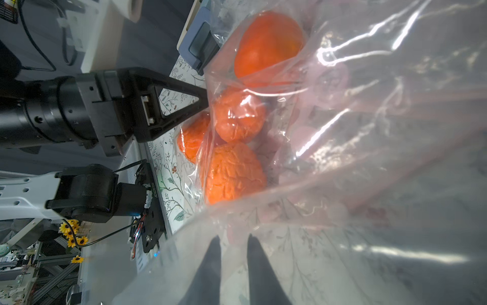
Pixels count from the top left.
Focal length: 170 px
State the gripper-frame displacement from the fingertips to the smaller orange at column 246, row 126. Give it in meters.
0.008m to the right, 0.034m up, 0.092m forward
